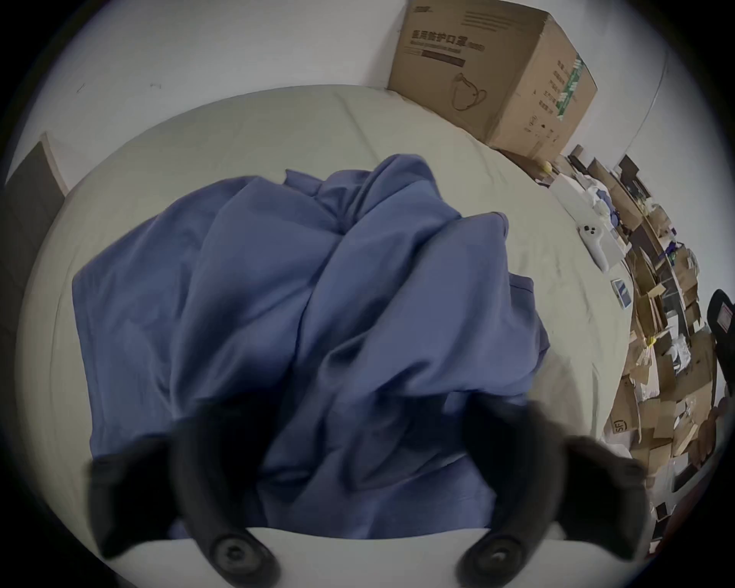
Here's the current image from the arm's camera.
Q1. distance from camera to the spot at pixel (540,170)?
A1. 0.502 m

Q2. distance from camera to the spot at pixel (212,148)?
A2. 0.237 m

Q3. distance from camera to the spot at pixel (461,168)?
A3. 0.306 m

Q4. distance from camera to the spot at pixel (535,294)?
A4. 0.200 m

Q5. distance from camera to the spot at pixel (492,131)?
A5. 0.416 m

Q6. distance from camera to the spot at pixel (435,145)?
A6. 0.338 m

